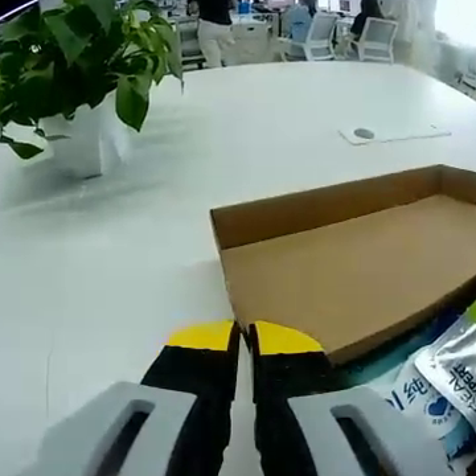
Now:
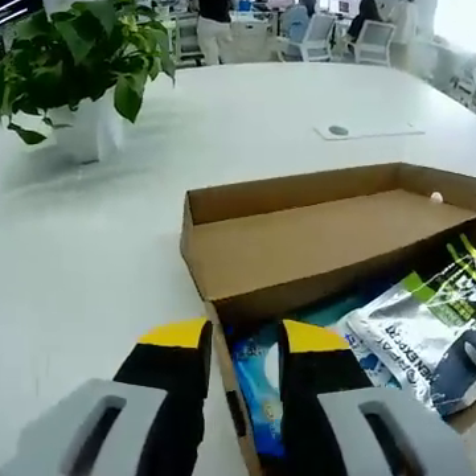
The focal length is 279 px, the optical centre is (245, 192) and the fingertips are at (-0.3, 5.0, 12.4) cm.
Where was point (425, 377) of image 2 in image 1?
out of view
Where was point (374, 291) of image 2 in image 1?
[440, 326]
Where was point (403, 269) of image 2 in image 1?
[468, 297]
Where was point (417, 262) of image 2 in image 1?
out of view
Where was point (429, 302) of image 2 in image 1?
out of view
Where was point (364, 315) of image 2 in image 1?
[432, 355]
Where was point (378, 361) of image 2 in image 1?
[448, 404]
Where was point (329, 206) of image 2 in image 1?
[370, 220]
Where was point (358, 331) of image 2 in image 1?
[427, 374]
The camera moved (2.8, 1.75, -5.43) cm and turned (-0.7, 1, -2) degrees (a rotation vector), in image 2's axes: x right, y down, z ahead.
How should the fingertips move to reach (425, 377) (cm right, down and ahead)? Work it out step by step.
Same point in image 1: out of view, so can't triangulate
Depth by eye ≈ 13.7 cm
Right of the camera ≈ 13.1 cm
Down from the camera ≈ 13.3 cm
From the fingertips = (right, down, depth) - fingertips = (13.1, 13.3, 13.7) - (-0.3, 5.0, 12.4) = (13.4, 8.3, 1.3) cm
Between the fingers? no
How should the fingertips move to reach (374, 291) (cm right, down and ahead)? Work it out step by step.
Same point in image 1: (440, 326)
Lens distortion: too large to triangulate
Depth by eye ≈ 21.2 cm
Right of the camera ≈ 11.2 cm
Down from the camera ≈ 8.5 cm
From the fingertips = (right, down, depth) - fingertips = (11.2, 8.5, 21.2) - (-0.3, 5.0, 12.4) = (11.5, 3.5, 8.8) cm
Between the fingers? no
